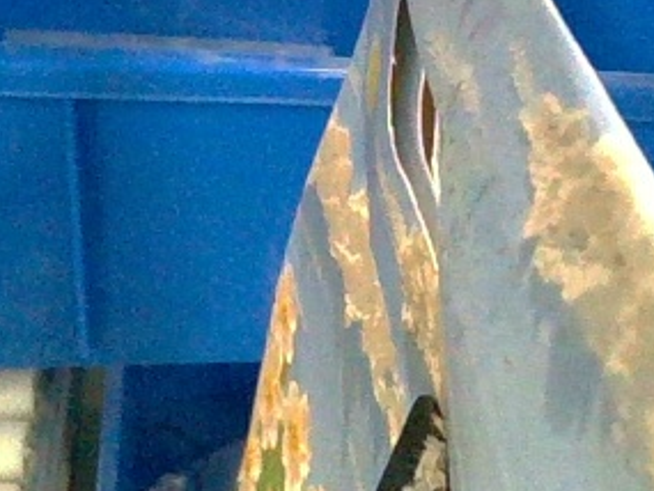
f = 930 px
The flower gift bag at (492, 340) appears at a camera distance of 7.8 centimeters.
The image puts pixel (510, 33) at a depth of 8.5 centimeters.
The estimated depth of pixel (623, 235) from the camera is 6.7 centimeters.
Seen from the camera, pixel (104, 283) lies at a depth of 38.9 centimeters.
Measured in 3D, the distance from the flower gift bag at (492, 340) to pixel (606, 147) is 1.9 centimeters.
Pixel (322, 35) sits 70.8 centimeters from the camera.
